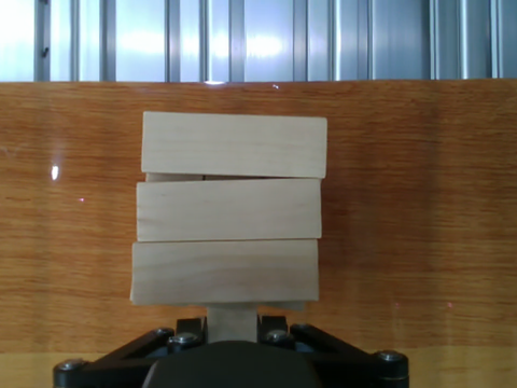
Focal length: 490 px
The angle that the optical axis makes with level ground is 86 deg.
